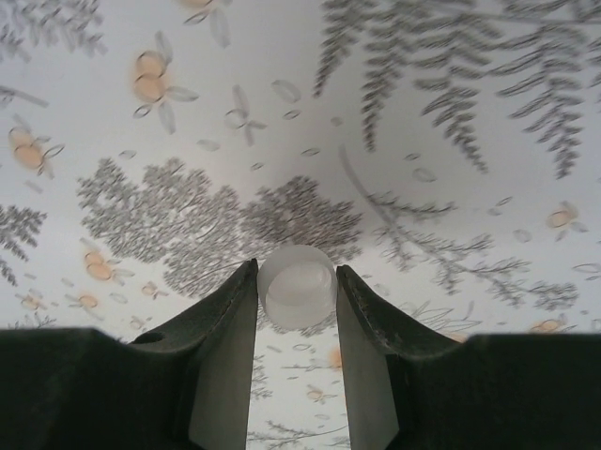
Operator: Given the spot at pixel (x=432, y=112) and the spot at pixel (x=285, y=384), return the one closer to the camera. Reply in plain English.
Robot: Pretty sure it's the spot at pixel (x=432, y=112).
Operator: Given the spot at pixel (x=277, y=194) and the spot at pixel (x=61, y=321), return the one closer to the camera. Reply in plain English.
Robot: Pretty sure it's the spot at pixel (x=277, y=194).
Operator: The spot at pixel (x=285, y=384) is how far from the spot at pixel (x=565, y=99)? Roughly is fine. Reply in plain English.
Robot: About 193 millimetres.
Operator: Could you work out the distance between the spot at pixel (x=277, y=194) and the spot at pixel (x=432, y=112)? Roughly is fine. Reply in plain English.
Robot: Close to 65 millimetres.
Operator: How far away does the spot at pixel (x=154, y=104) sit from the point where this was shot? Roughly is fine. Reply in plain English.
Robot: 131 millimetres from the camera.
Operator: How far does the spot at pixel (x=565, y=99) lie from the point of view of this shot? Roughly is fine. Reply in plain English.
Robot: About 122 millimetres from the camera.
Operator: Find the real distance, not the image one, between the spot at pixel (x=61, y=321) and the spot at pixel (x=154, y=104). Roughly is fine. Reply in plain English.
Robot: Looks like 141 millimetres.
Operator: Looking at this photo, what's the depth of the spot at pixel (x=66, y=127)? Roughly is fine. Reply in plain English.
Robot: 138 millimetres from the camera.
